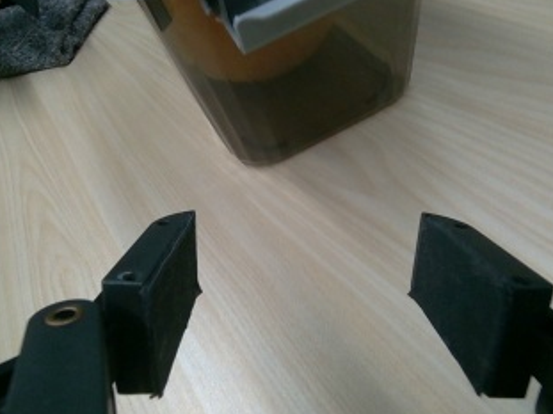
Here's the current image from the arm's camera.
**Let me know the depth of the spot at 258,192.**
Roughly 9.1 inches.

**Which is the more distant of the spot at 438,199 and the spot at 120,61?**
The spot at 120,61.

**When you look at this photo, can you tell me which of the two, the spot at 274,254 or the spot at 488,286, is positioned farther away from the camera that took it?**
The spot at 274,254.

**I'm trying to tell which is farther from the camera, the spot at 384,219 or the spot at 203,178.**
The spot at 203,178.

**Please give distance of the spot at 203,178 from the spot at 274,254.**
Roughly 3.1 inches.

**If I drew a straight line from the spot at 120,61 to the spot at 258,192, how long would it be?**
Roughly 9.7 inches.

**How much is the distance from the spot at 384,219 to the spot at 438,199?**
Roughly 1.1 inches.

